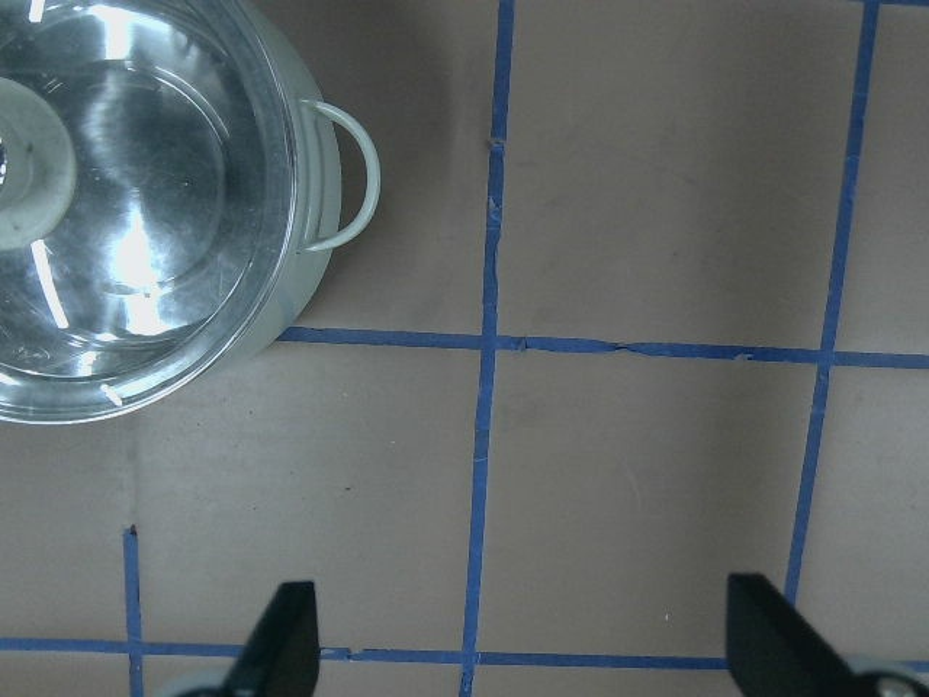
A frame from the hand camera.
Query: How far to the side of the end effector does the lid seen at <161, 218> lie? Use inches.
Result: 7.4 in left
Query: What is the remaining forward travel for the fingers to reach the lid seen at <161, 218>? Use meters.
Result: 0.237 m
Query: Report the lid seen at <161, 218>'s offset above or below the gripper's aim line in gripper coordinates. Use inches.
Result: 4.2 in up
